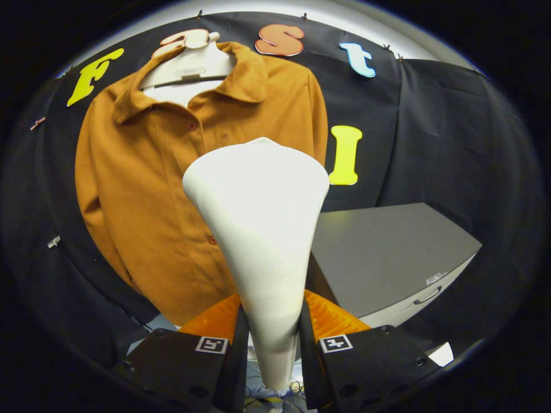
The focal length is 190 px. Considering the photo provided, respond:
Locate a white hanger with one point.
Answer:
[190, 63]

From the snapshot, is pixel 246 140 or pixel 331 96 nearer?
pixel 246 140

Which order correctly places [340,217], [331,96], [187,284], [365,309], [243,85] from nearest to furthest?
1. [243,85]
2. [365,309]
3. [187,284]
4. [340,217]
5. [331,96]

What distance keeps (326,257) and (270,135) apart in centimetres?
29.5

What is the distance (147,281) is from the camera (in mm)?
266

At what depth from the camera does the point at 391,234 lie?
1.433 feet

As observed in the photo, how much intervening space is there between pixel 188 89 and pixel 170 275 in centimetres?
35.1

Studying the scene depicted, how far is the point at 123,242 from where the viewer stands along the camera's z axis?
233 millimetres

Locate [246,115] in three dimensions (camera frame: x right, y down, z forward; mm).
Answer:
(-40, -145, 231)

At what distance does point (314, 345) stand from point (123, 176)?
31.1 cm

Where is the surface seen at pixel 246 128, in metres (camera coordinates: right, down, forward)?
(-0.040, -0.123, 0.237)

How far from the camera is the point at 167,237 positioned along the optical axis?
262 mm

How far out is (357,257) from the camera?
14.61 inches

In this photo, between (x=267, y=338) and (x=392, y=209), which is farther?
(x=392, y=209)

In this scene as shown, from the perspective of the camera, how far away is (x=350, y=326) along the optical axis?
7.7 centimetres

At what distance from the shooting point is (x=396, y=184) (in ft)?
3.141

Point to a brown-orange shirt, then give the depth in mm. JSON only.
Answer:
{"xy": [150, 190], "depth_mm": 230}

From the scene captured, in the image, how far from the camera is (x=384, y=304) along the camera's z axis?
0.805ft

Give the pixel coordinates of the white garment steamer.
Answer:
(261,229)

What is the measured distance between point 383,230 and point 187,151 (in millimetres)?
503

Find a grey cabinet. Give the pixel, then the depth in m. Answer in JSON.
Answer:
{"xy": [391, 252], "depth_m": 0.380}
